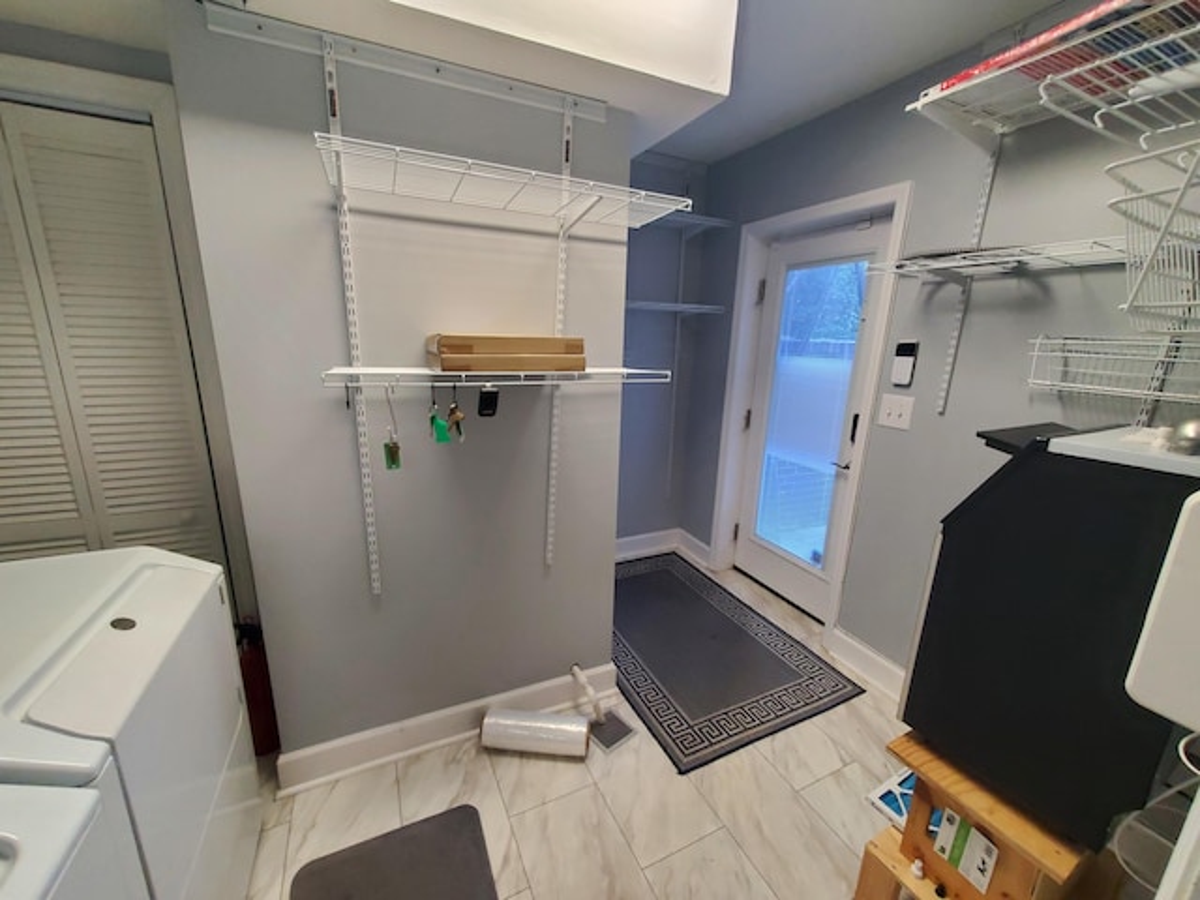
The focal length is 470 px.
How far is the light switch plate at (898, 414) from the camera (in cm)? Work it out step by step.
Opposite edges: (898, 394), (893, 428)
Actual size ~ 14.6 cm
Apparent size = sqrt((898 - 893)**2 + (428 - 394)**2) = 34 px
Depth = focal length * actual size / apparent size = 470 * 14.6 / 34 = 201.8 cm
